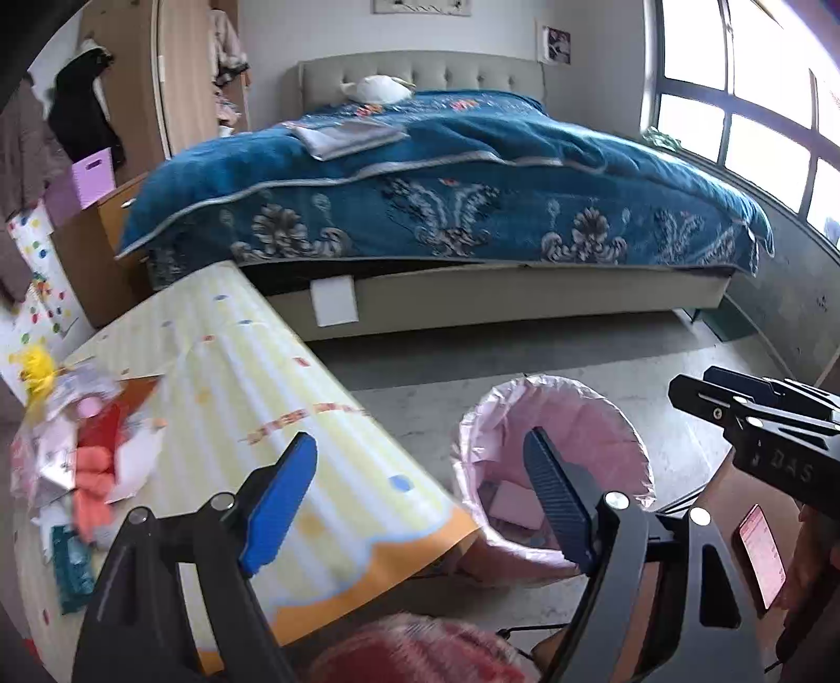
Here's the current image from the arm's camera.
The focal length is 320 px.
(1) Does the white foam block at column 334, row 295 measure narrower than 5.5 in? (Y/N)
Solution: Y
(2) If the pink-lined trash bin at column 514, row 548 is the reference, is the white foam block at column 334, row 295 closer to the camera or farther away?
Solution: Farther
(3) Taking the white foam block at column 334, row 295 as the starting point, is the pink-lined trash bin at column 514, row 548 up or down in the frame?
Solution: Down
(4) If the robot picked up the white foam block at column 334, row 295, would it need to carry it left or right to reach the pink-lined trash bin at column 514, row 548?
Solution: Right
